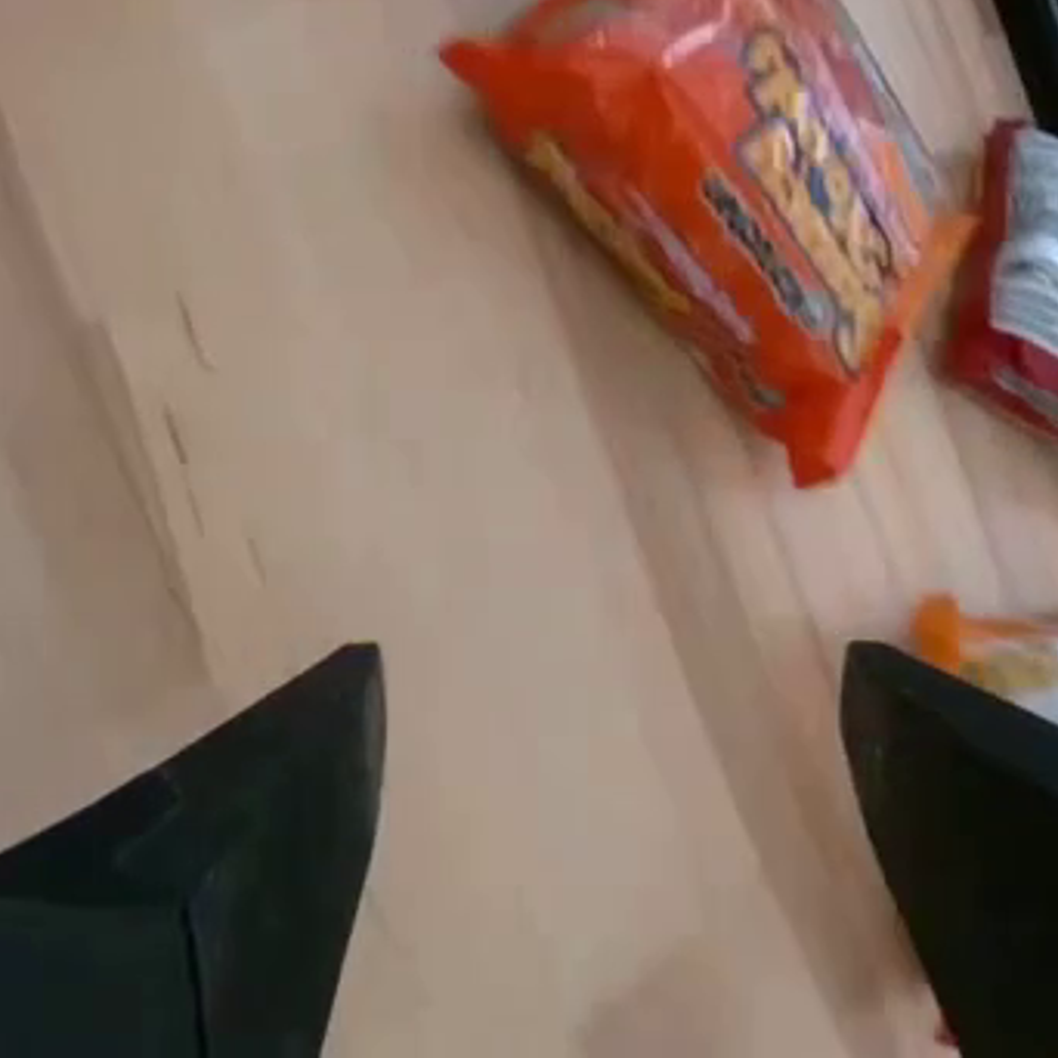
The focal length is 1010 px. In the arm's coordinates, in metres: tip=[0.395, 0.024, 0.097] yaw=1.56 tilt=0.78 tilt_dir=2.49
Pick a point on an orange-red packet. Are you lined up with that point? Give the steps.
Orange-red packet: at (685, 94)
Spot straight below the gripper: (303, 712)
Offset right in the image ≈ 0.068 m
Offset up in the image ≈ 0.140 m
Image right, in the arm's axes = (cos(yaw), sin(yaw)) = (cos(1.56), sin(1.56)) = (0.011, 1.000)
Image up, in the arm's axes = (-sin(yaw), cos(yaw)) = (-1.000, 0.011)
Move = offset right * image right + offset up * image up = 0.068 * (0.011, 1.000) + 0.140 * (-1.000, 0.011) = (-0.139, 0.070) m
Goal = tip + move = (0.395, 0.024) + (-0.139, 0.070) = (0.256, 0.094) m
Length of the move = sqrt((-0.139)^2 + 0.070^2) = 0.156 m
Lined up (within 0.02 m)? 0.156 >= 0.02, so no
